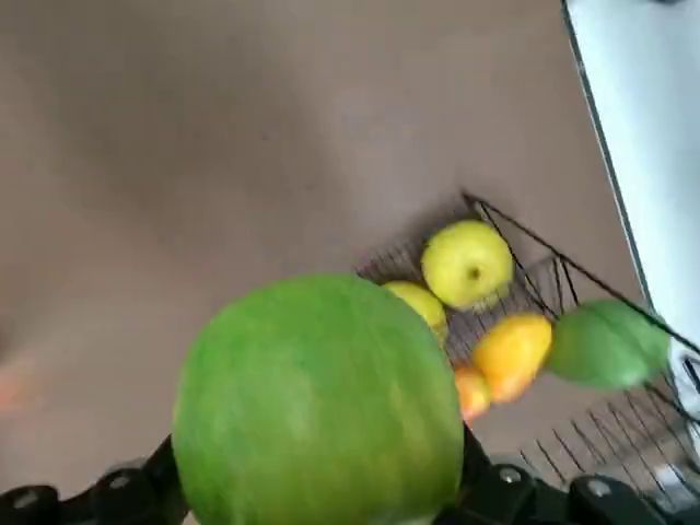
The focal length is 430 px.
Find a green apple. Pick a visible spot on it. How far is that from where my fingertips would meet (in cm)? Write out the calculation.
Where the fingertips would meet: at (328, 412), depth ~ 15.6 cm
Green apple: at (467, 259), depth ~ 49.8 cm
Ahead = object depth - fingertip depth = 49.8 - 15.6 = 34.2 cm
Right of the fingertips ~ 14.5 cm
Down from the fingertips ~ -6.0 cm
Straight-line distance = sqrt(ahead**2 + right**2 + down**2) = sqrt(34.2**2 + 14.5**2 + (-6.0)**2) = 37.6 cm
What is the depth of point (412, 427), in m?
0.096
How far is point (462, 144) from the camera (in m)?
0.557
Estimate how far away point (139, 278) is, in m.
0.597
